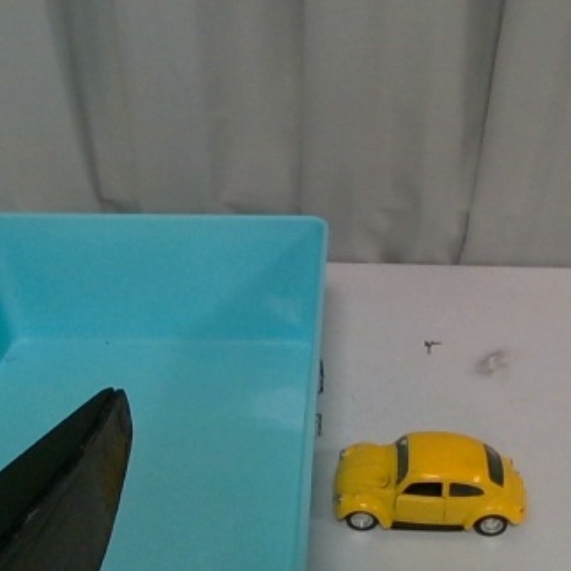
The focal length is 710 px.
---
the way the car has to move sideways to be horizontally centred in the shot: left.
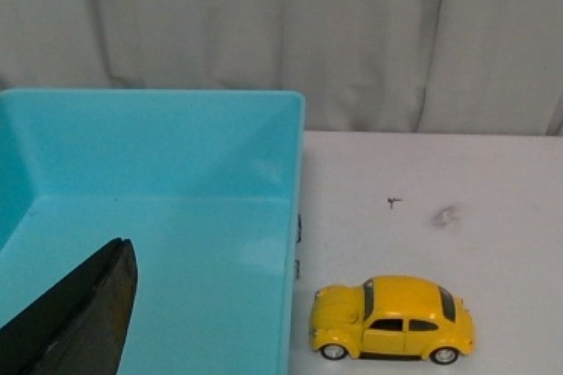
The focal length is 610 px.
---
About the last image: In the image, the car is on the right.
